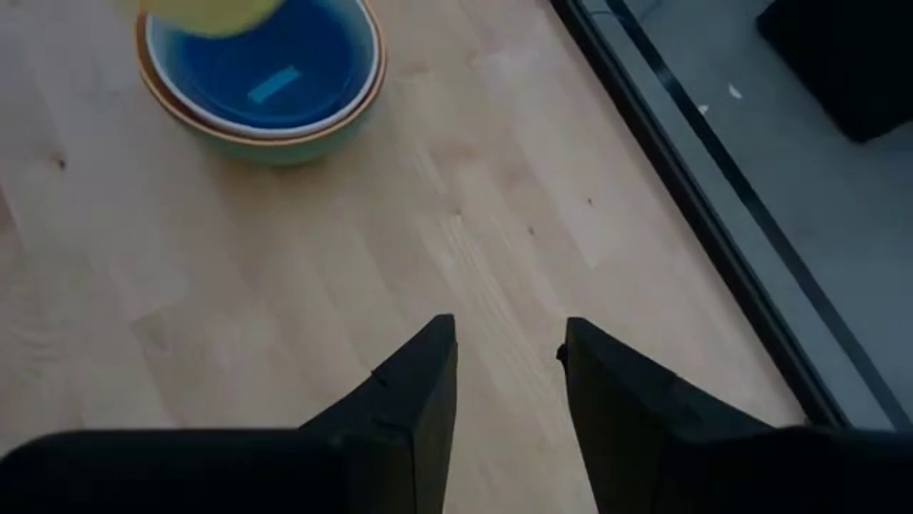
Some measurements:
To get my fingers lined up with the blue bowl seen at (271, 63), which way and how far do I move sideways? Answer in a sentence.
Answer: With respect to the gripper tips, the lateral displacement of the blue bowl is 16.4 cm to the left.
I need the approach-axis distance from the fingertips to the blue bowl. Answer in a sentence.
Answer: In the pointing direction, the distance still to close between the jaws and the blue bowl is 31.4 cm.
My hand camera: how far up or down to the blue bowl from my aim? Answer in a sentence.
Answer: Measured in the wrist cam image, the blue bowl's vertical distance from the end effector's aim line is 7.3 cm up.
